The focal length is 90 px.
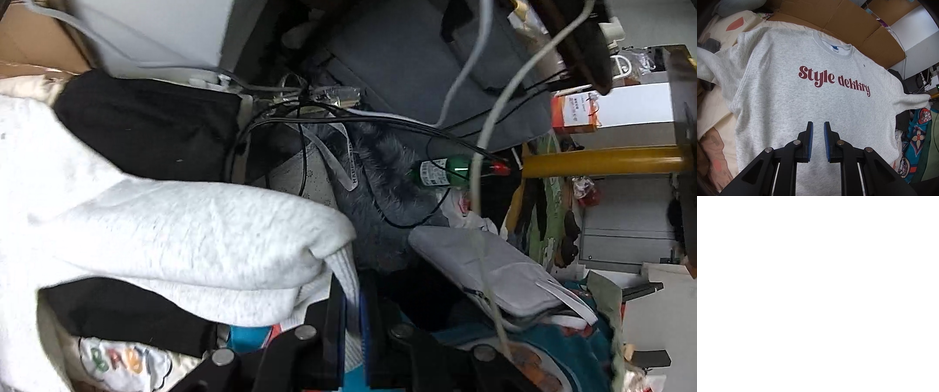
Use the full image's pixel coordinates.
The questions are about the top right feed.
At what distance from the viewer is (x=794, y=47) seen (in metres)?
0.263

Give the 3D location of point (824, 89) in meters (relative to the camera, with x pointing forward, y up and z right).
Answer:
(0.268, 0.035, 0.018)

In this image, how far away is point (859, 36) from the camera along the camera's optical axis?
340mm

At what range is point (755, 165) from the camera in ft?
0.157

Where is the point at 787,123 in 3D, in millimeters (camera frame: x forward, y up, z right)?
(208, -51, -72)

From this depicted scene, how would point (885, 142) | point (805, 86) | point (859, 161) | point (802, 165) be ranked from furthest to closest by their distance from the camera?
point (885, 142) > point (805, 86) > point (802, 165) > point (859, 161)

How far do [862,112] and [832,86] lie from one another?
0.474 ft

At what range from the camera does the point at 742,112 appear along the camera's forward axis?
0.167 meters

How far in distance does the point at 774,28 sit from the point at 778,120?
1.110 ft

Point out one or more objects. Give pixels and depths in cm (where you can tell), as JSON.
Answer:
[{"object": "white cabinet", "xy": [921, 39]}, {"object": "cream bedspread", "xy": [713, 96]}, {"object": "light grey sweatshirt", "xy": [790, 96], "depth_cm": 22.7}]

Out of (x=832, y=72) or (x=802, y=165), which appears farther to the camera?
(x=832, y=72)

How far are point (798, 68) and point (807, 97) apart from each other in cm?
8.9

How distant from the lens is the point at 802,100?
0.775 feet

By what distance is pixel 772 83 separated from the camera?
0.216 meters

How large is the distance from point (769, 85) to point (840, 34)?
0.406 m

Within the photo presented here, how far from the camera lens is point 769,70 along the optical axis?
0.218m

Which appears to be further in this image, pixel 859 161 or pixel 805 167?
pixel 805 167

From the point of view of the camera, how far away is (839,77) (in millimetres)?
305
